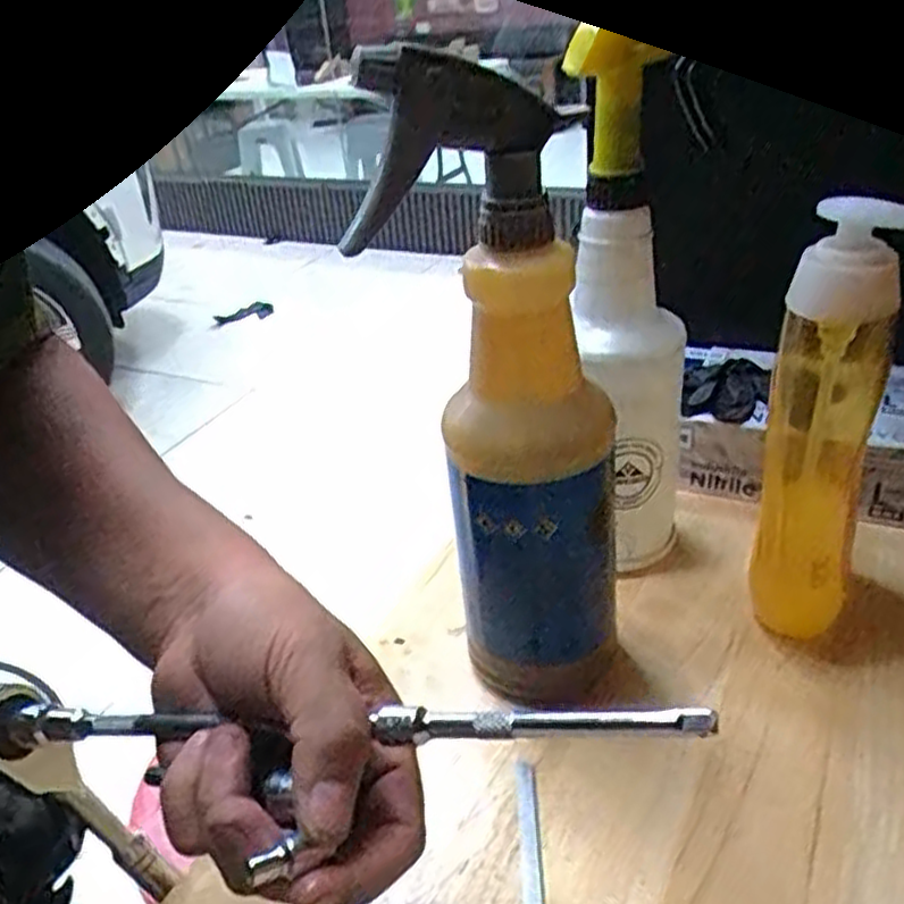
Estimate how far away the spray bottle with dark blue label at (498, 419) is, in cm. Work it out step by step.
Endpoints: (455, 51), (520, 705)
Real span ≈ 31.7 cm
Span in pixels = √((520 - 455)² + (705 - 51)²) = 657 px
Focal length ≈ 820 px
Depth = focal length × real span / span in pixels = 820 × 31.7 / 657 = 39.6 cm
